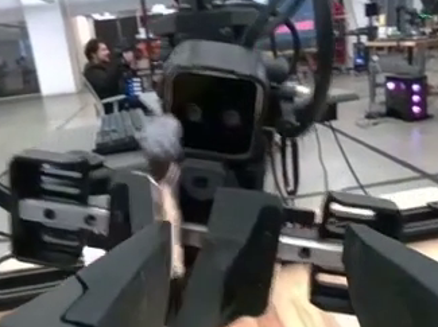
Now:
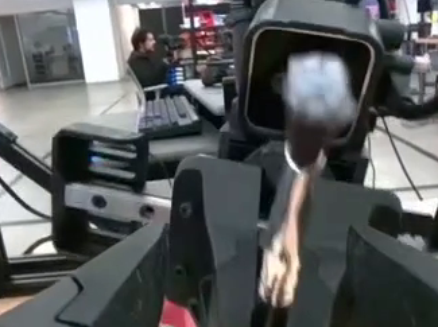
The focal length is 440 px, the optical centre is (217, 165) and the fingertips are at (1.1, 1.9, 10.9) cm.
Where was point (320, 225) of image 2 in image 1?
[221, 223]
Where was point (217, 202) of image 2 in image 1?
[141, 210]
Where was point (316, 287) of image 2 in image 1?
[210, 271]
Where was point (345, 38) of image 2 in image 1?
[235, 77]
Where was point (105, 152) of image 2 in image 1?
[54, 173]
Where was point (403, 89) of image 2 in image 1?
[285, 113]
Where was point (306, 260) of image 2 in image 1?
[206, 250]
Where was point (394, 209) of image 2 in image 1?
[278, 208]
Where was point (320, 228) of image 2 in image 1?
[221, 225]
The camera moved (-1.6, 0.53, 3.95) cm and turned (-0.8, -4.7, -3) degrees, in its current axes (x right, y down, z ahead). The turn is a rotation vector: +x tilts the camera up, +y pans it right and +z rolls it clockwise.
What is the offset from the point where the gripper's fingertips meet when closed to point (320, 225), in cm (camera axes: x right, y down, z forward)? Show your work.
In image 1: (221, 223)
Lens distortion: small
Without the rotation = (221, 223) rotated by (0.8, 4.7, 3) degrees = (254, 218)
Shift in x = 254 - 320 = -66 px
Pixels from centre = 254 - 217 = 37 px
Depth = (focal length · move right - pixels from centre · move ahead) / shift = (440 · (-1.6) - 37 · 3.95) / (-66) = (-704 - 146.15) / (-66) = -850.15 / (-66) = 12.9 cm
Right of the camera = (x - centre x) · depth / focal length = (320 - 217) · 12.9 / 440 = 3.0 cm
Down from the camera = (y - centre y) · depth / focal length = (225 - 165) · 12.9 / 440 = 1.8 cm
From the fingertips = (right, down, depth) - fingertips = (3.0, 1.8, 12.9) - (1.1, 1.9, 10.9) = (1.9, -0.1, 2.0) cm
Would closing now pinch that exact spot? no
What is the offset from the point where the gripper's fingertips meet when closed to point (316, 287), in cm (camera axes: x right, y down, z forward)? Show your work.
In image 1: (210, 271)
Lens distortion: small
Without the rotation = (210, 271) rotated by (0.8, 4.7, 3) degrees = (241, 265)
Shift in x = 241 - 316 = -75 px
Pixels from centre = 241 - 217 = 24 px
Depth = (focal length · move right - pixels from centre · move ahead) / shift = (440 · (-1.6) - 24 · 3.95) / (-75) = (-704 - 94.8) / (-75) = -798.8 / (-75) = 10.7 cm
Right of the camera = (x - centre x) · depth / focal length = (316 - 217) · 10.7 / 440 = 2.4 cm
Down from the camera = (y - centre y) · depth / focal length = (287 - 165) · 10.7 / 440 = 3.0 cm
From the fingertips = (right, down, depth) - fingertips = (2.4, 3.0, 10.7) - (1.1, 1.9, 10.9) = (1.3, 1.1, -0.2) cm
Would closing now pinch that exact spot? yes
